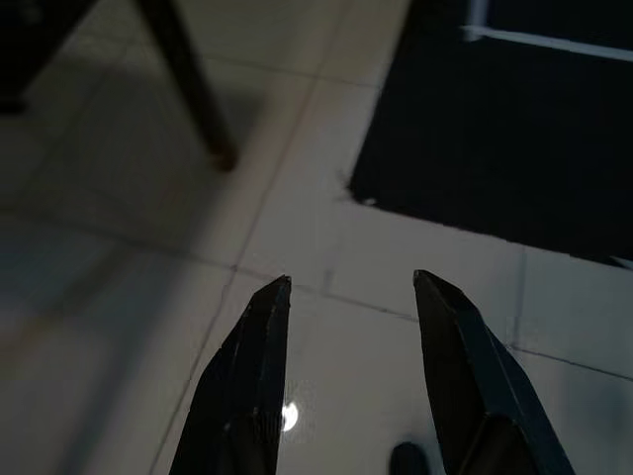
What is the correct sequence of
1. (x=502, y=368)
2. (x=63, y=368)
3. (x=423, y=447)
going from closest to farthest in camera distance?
(x=502, y=368)
(x=423, y=447)
(x=63, y=368)

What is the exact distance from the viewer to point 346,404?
63.0 centimetres

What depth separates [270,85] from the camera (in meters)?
0.921

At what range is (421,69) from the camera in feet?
3.025

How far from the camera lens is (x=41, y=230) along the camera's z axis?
2.707 feet

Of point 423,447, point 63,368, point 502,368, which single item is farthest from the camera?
point 63,368

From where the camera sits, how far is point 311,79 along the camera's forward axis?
92.3 cm

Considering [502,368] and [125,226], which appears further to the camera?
[125,226]

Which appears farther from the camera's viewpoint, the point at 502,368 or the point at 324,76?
the point at 324,76

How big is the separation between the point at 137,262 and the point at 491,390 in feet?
2.672

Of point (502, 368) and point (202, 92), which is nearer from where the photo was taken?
point (502, 368)

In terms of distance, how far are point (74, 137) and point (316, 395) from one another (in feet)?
2.488

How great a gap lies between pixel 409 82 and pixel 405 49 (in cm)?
10.4

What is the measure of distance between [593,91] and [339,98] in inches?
21.44

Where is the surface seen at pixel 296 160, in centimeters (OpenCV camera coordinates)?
(-4.9, -15.6, 83.4)

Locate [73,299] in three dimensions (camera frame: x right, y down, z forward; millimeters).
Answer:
(-478, 121, 787)

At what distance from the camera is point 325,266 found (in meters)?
0.739

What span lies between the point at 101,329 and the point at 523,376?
2.764 ft

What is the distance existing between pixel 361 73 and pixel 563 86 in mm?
438

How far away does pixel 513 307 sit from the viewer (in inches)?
27.28

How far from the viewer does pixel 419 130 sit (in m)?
0.853

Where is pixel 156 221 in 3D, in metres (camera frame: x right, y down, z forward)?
(-0.325, -0.032, 0.810)

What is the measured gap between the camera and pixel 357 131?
858 mm
